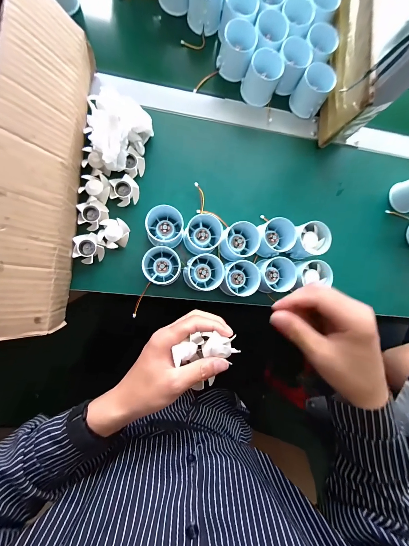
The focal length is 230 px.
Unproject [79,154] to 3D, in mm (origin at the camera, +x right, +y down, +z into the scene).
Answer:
(-176, -167, 330)

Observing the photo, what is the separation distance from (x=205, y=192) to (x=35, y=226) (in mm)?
242

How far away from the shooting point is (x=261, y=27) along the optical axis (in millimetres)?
373

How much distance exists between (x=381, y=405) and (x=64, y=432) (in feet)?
1.096

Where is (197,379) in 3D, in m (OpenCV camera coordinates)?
(-0.008, 0.117, 0.258)

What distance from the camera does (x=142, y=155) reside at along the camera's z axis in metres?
0.360

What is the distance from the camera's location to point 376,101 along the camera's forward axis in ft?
1.038

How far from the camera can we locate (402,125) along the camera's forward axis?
1.529 m

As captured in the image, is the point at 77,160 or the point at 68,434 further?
the point at 77,160

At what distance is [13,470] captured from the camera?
251mm

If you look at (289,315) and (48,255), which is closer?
(289,315)

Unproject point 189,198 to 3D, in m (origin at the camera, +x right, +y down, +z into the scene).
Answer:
(-0.025, -0.121, 0.379)

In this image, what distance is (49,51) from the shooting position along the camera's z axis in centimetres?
27.3

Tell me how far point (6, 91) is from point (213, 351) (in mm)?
351

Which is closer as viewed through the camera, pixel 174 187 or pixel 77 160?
pixel 77 160

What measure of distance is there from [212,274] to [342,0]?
1.608 ft

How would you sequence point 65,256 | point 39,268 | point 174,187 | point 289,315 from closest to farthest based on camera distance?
1. point 289,315
2. point 39,268
3. point 65,256
4. point 174,187

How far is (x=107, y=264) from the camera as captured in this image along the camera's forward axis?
36.0 cm

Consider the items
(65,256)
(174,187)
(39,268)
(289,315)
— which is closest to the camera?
(289,315)

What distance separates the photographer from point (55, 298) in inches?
11.59

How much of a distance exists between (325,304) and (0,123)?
37.1cm

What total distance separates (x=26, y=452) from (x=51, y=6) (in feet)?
1.671

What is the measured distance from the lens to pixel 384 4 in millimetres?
558
